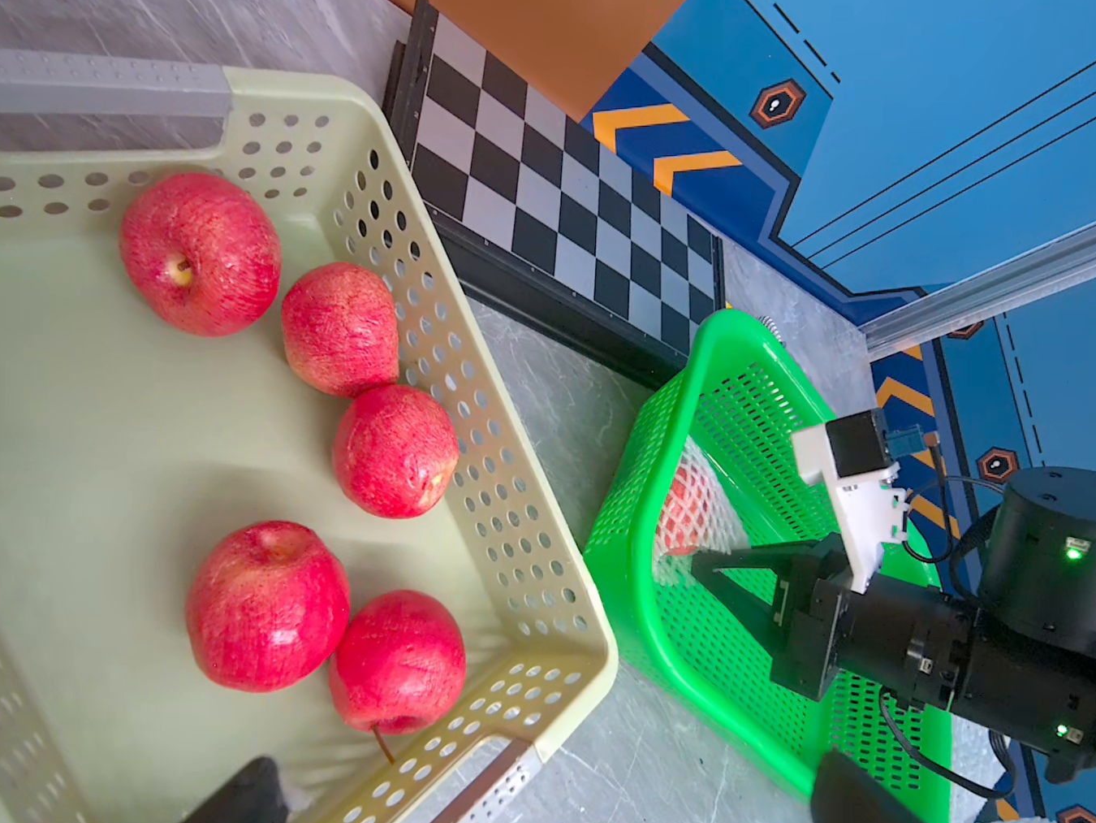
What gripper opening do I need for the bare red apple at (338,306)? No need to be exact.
50 millimeters
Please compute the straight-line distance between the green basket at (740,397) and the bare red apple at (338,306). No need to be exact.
321 millimeters
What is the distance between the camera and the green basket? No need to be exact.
448 millimeters
